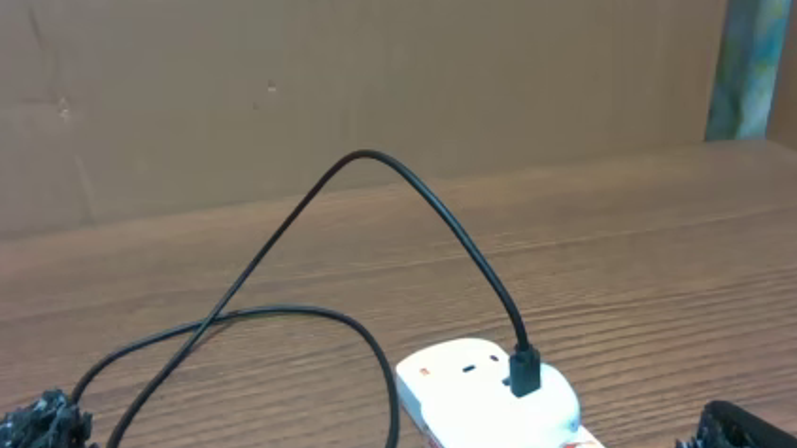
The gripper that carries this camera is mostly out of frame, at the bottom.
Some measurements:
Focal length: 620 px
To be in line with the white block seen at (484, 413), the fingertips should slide four centimetres right.
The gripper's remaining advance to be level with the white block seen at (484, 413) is fourteen centimetres.
